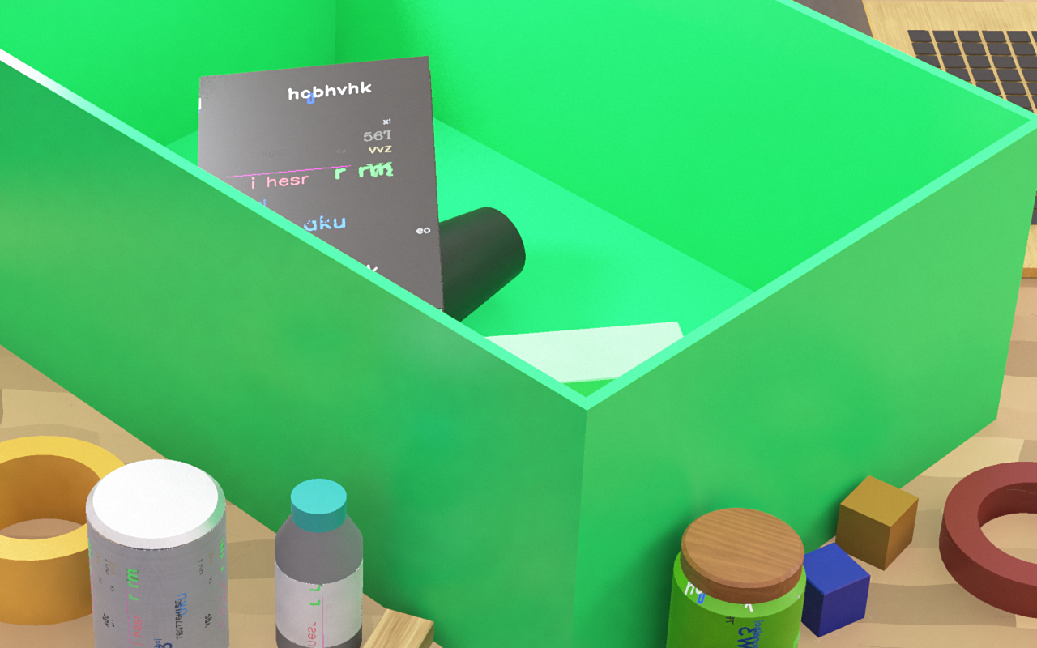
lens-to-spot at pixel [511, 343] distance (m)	1.69
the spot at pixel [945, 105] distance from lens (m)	1.69
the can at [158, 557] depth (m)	1.49
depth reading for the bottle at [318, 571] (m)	1.53
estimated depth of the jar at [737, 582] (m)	1.48
